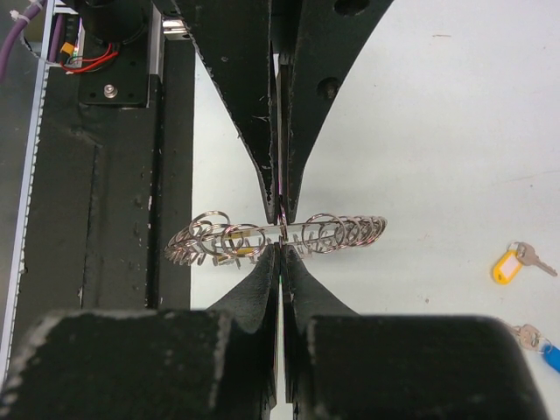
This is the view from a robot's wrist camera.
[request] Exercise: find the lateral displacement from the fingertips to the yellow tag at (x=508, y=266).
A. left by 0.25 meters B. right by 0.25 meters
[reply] B
